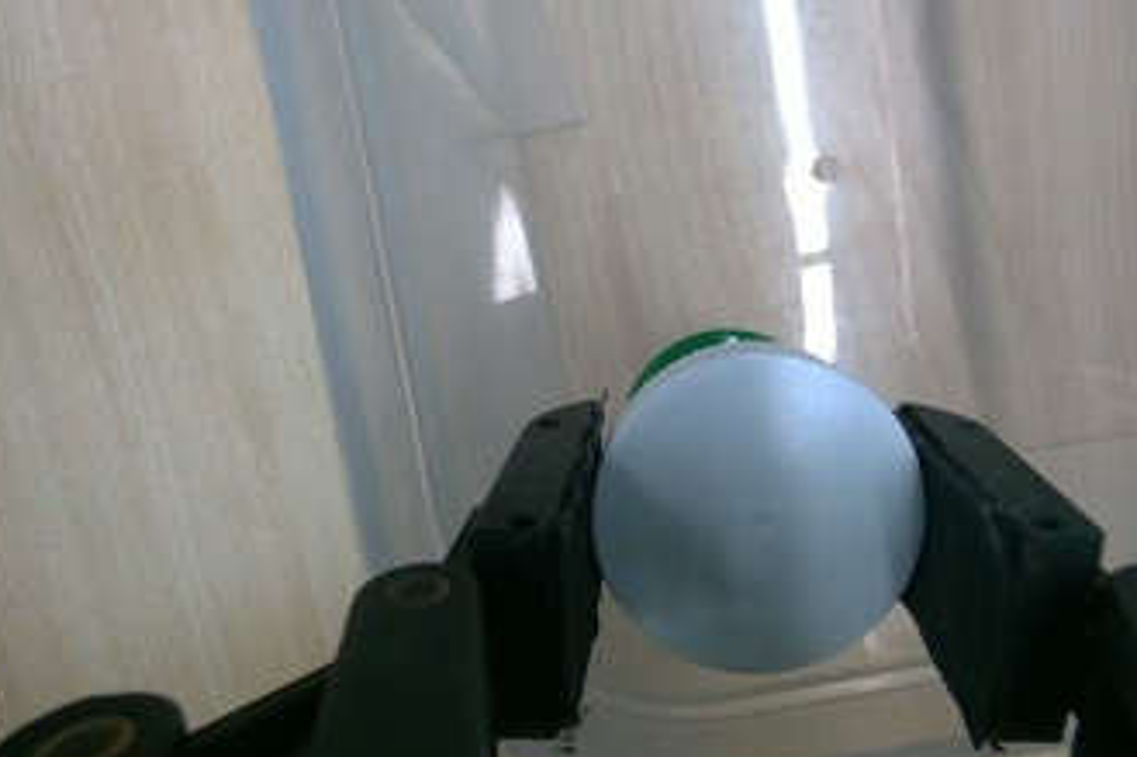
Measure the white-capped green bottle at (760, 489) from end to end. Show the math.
Real size ≈ 3.6 cm
Edges: (760, 343), (760, 672)
Size in the image = 672 − 343 = 329 px
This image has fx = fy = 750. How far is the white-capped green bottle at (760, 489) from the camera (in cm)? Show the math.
Depth = focal length × real size ÷ size in the image = 750 × 3.6 ÷ 329 = 8.2 cm
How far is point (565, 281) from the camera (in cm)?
17.2
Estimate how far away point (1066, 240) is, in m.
0.173
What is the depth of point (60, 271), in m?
0.171
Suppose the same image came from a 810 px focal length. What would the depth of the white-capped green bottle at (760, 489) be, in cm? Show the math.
Depth = focal length × real size ÷ size in the image = 810 × 3.6 ÷ 329 = 8.9 cm
